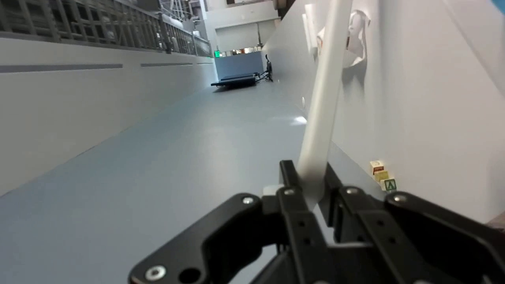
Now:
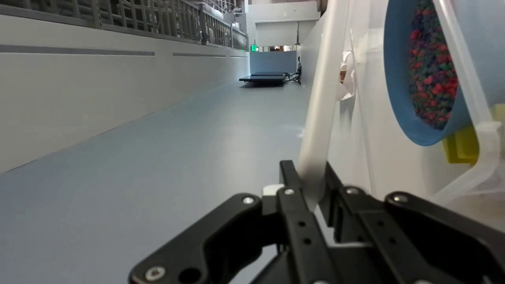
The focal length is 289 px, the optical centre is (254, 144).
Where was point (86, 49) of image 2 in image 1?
[49, 65]
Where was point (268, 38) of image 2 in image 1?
[229, 43]
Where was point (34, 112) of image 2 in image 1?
[1, 138]
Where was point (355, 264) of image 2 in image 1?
on the gripper
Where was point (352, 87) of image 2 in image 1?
[362, 50]
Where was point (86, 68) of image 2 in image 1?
[52, 85]
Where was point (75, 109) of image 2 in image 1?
[46, 131]
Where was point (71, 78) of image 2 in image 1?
[37, 97]
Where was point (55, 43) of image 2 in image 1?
[13, 61]
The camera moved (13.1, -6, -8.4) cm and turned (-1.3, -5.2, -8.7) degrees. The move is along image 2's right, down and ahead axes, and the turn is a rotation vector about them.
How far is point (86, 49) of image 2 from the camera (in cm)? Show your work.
In image 1: (49, 65)
Lens distortion: small
Corrected for the turn = (49, 65) rotated by (1.3, 5.2, 8.7) degrees = (98, 36)
Parallax in y = 36 - 49 = -13 px
Pixels from centre = 36 - 144 = -108 px
Depth = (focal length · move down - pixels from centre · move ahead) / parallax = (289 · (-6) - (-108) · (-8.4)) / (-13) = (-1734 - 907.2) / (-13) = -2641.2 / (-13) = 203.2 cm
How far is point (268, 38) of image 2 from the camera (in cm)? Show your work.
In image 1: (229, 43)
Lens distortion: small
Corrected for the turn = (229, 43) rotated by (1.3, 5.2, 8.7) degrees = (271, 35)
Parallax in x = 271 - 268 = 3 px, too small to triangulate
Depth by eye ≈ 666.1 cm
